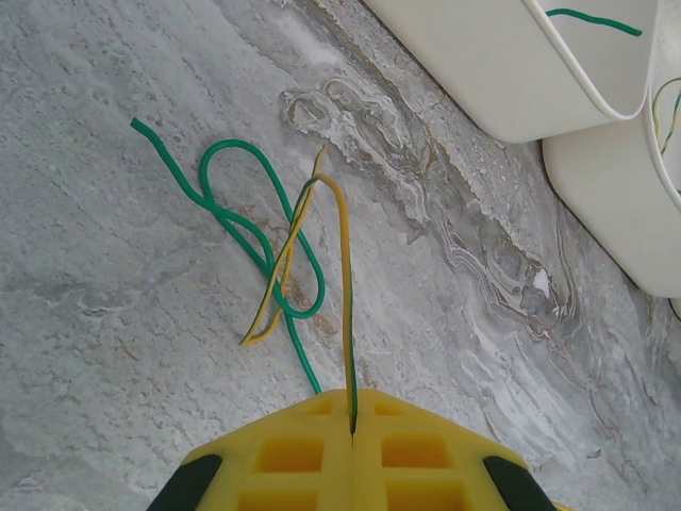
the spot at (393,118) z-depth ... 23.0 centimeters
the tabletop @ (108,320) depth value ... 14.2 centimeters
further back: the spot at (607,320) or the spot at (156,391) ... the spot at (607,320)
